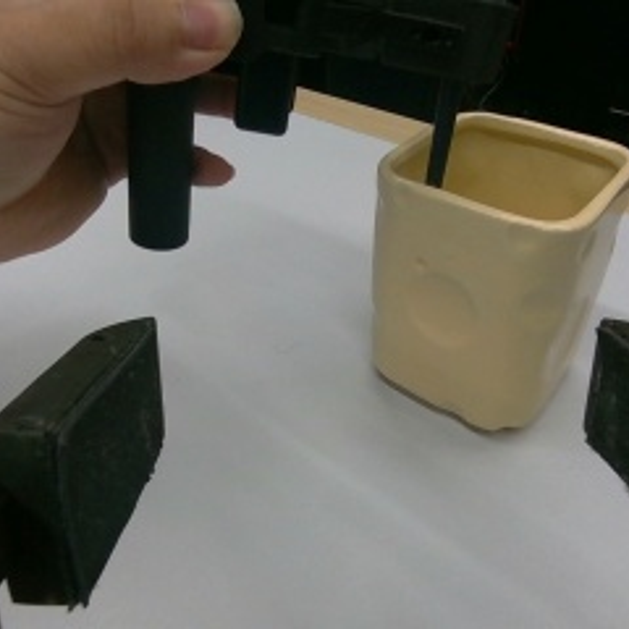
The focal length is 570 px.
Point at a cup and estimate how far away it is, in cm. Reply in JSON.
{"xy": [494, 242], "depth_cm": 19.1}
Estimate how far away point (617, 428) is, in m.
0.088
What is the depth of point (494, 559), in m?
0.209
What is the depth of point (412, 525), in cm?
22.0
